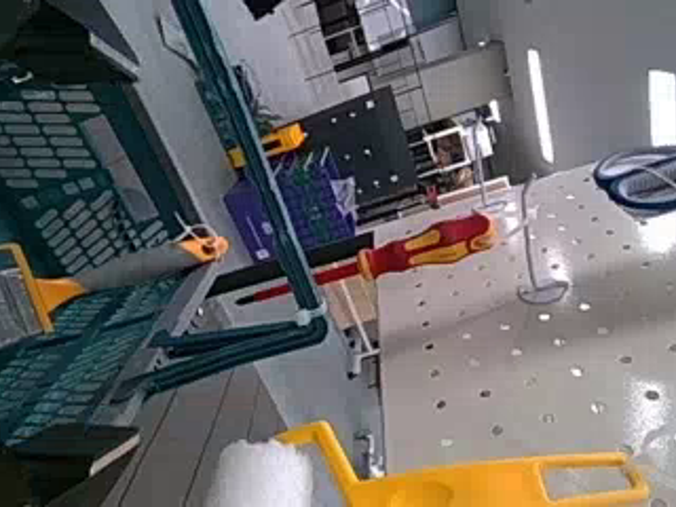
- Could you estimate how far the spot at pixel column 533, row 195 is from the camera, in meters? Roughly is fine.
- Close to 0.49 meters.
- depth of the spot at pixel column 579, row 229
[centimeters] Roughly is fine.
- 40 centimeters or so.
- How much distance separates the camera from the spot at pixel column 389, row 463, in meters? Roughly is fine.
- Around 0.27 meters.
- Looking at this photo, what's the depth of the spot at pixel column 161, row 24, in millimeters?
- The spot at pixel column 161, row 24 sits about 2451 millimeters away.
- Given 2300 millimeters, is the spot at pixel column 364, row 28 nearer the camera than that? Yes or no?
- no
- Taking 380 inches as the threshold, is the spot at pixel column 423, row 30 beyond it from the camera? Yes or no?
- no
